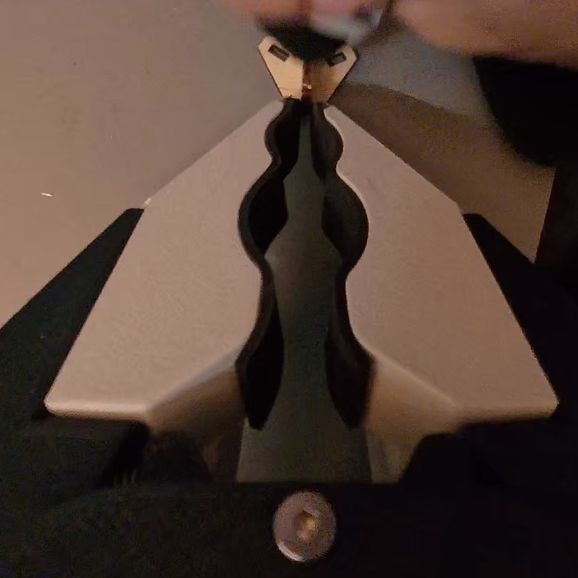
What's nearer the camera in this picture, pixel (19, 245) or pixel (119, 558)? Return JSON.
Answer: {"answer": "pixel (119, 558)"}
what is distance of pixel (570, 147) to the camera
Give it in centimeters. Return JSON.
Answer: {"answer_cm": 13.4}
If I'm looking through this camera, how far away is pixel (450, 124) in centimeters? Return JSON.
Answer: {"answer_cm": 15.3}
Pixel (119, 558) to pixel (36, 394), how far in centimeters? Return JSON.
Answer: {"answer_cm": 2.6}
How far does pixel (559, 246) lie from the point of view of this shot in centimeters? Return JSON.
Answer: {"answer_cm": 16.0}
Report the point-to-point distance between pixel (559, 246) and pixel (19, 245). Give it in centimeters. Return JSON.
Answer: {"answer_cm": 15.6}
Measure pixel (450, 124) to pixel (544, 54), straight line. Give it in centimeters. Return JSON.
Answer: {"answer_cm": 6.7}
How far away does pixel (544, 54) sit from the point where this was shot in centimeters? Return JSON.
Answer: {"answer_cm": 8.7}
